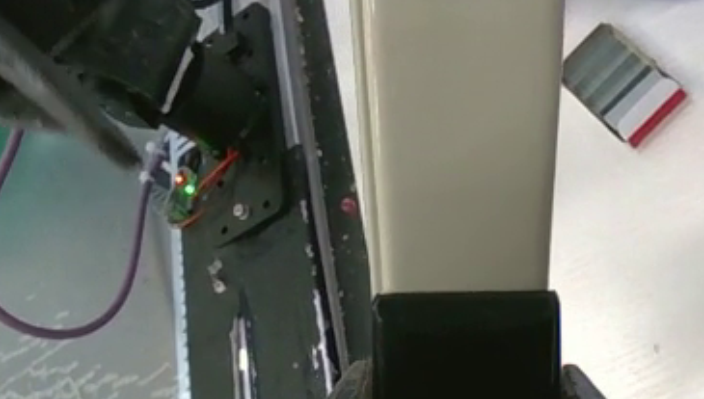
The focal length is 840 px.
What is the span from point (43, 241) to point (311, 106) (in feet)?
0.995

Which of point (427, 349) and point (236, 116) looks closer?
point (427, 349)

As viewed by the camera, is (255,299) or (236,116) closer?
(255,299)

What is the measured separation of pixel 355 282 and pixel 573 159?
15.7cm

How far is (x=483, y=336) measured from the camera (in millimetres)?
112

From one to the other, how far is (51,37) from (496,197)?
0.189 metres

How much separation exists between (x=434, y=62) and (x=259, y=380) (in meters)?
0.453

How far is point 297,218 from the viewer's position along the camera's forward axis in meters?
0.564

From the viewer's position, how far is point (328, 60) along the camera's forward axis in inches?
24.30

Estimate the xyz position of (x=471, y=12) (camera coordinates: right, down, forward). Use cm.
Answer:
(1.5, -2.2, 10.0)

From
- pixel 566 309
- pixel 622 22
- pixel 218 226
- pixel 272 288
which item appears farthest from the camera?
pixel 218 226

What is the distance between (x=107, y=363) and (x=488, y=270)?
0.576m

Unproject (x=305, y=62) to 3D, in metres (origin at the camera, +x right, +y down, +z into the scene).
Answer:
(-0.031, -0.099, 0.635)

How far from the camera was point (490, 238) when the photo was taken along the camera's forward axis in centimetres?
10.9

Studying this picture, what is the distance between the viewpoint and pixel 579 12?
18.89 inches

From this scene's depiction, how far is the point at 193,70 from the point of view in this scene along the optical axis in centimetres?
58.5

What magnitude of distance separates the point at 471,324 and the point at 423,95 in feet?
0.103

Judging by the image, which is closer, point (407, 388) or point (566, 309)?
point (407, 388)

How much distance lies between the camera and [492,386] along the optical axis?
113mm

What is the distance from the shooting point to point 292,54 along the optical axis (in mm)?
640

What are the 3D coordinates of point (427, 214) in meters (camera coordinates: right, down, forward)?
(0.010, 0.002, 0.109)

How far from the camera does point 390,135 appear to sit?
106mm

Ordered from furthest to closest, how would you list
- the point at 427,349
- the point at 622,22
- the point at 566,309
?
the point at 622,22 → the point at 566,309 → the point at 427,349
